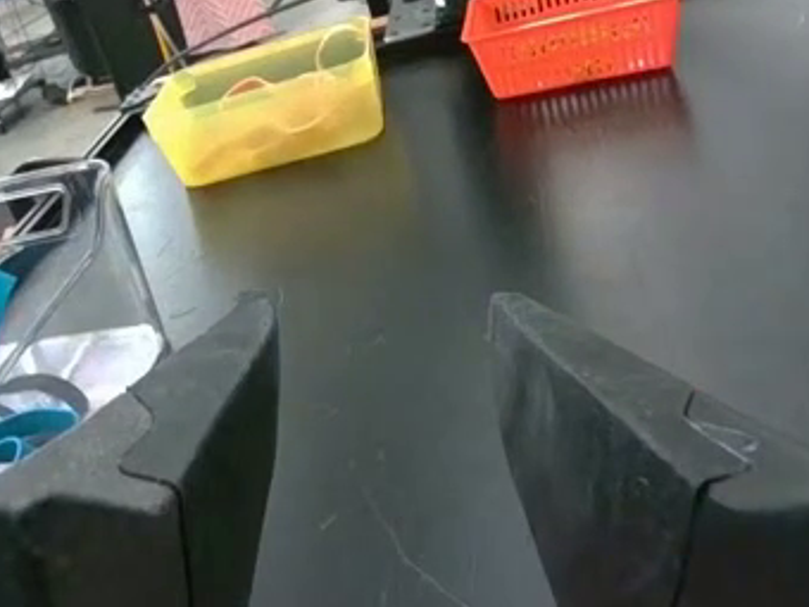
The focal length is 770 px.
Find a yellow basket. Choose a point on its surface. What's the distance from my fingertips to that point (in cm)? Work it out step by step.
Where the fingertips would meet: at (387, 326), depth ≈ 11.0 cm
Yellow basket: at (274, 103), depth ≈ 58.9 cm
Forward = object depth - fingertip depth = 58.9 - 11.0 = 47.9 cm
Right of the fingertips ≈ -4.2 cm
Down from the fingertips ≈ -8.6 cm
Straight-line distance = √(forward² + right² + down²) = √(47.9² + (-4.2)² + (-8.6)²) = 48.8 cm
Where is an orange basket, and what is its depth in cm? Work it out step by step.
Location: (572, 29)
Edges: (472, 48), (680, 6)
Span in pixels = √((680 - 472)² + (48 - 6)²) = 212 px
Actual span ≈ 14.1 cm
Distance = focal length · actual span / span in pixels = 770 · 14.1 / 212 = 51.2 cm
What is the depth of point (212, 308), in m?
0.457
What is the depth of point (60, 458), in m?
0.063
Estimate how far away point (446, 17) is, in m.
0.745
